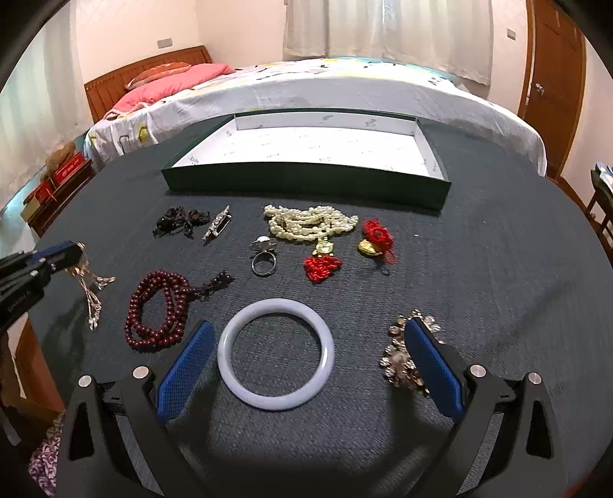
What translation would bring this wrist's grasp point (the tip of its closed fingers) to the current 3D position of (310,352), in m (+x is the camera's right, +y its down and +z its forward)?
(0.000, 0.020, 0.002)

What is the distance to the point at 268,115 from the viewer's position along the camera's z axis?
0.359 meters

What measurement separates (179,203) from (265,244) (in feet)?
0.500

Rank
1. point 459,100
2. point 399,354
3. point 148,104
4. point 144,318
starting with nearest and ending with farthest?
1. point 399,354
2. point 144,318
3. point 459,100
4. point 148,104

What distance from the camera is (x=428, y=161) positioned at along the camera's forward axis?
0.249 m

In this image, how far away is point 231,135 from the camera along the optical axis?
373 mm

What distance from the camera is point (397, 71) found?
717 millimetres

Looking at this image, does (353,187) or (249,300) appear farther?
(353,187)

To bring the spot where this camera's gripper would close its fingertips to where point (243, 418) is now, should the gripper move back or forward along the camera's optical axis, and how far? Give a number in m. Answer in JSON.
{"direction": "back", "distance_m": 0.024}

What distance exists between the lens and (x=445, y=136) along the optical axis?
368 mm

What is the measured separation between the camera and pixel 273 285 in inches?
6.44

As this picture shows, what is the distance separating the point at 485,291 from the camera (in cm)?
14.4

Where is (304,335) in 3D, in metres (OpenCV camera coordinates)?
(-0.003, 0.048, 0.138)

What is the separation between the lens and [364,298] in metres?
0.152

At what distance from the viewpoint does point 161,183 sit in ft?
0.940

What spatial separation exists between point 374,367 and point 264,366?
0.064m

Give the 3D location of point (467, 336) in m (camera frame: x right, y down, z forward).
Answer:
(0.105, 0.053, 0.124)

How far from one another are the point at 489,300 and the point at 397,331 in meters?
0.085

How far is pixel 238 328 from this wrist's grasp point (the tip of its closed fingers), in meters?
0.047

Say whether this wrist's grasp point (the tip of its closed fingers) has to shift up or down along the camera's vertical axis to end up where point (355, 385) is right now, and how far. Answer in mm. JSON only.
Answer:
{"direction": "down", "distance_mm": 35}

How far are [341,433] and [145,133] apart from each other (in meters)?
1.068

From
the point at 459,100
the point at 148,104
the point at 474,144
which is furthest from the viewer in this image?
the point at 148,104

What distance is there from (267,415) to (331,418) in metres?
0.035

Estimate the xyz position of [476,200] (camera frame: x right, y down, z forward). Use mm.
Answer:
(195, -65, 217)

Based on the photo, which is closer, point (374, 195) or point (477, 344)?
point (477, 344)

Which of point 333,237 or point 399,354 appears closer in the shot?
point 399,354

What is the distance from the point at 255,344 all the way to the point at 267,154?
0.253 meters
